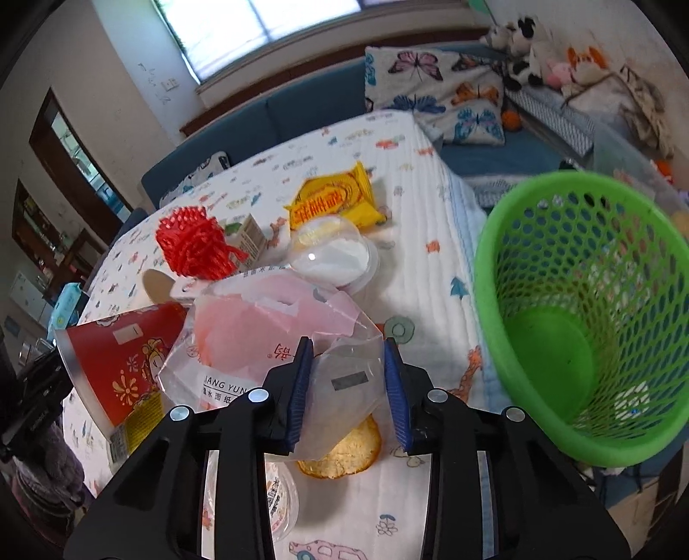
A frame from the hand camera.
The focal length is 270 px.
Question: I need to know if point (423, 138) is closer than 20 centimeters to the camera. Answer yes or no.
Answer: no

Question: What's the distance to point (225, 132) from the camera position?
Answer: 111.9 centimeters

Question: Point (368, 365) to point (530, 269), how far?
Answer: 27.8 centimeters

